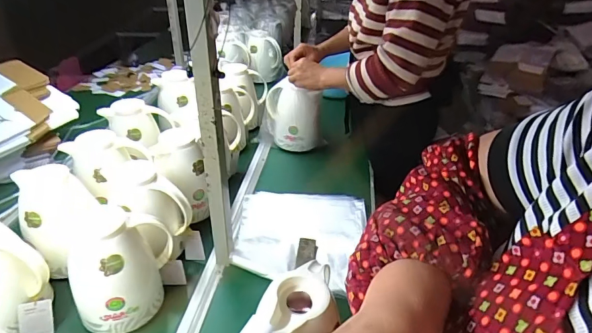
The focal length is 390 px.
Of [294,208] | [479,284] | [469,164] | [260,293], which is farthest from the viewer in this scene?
[294,208]

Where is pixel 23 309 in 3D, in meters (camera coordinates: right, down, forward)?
(-0.490, 0.256, 0.709)

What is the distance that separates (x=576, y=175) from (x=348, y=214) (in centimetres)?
82.3

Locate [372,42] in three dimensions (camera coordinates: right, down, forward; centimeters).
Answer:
(25.3, -41.2, 129.3)

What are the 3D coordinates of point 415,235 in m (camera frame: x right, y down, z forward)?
(0.091, 0.053, 0.297)

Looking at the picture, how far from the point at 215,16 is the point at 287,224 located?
55.3 centimetres

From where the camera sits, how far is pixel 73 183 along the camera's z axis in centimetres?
78.3

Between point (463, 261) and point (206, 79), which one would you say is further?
point (206, 79)

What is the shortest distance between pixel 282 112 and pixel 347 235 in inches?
21.99

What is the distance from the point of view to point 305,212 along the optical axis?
1.083m

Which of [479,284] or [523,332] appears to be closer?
[523,332]

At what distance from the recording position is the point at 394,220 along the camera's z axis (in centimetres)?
31.0

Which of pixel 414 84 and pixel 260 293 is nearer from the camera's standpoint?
pixel 260 293

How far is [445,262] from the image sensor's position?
28.2 cm

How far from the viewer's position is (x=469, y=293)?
0.280m

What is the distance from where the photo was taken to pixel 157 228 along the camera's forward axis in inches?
29.26

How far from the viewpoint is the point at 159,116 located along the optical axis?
46.16 inches

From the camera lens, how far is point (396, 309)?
0.805ft

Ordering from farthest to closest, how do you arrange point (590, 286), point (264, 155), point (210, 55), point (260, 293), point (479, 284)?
point (264, 155) → point (260, 293) → point (210, 55) → point (479, 284) → point (590, 286)

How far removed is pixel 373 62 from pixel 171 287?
72.1 cm

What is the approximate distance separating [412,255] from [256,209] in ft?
2.679

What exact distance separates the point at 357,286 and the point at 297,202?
809 millimetres

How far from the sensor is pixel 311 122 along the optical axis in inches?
55.96
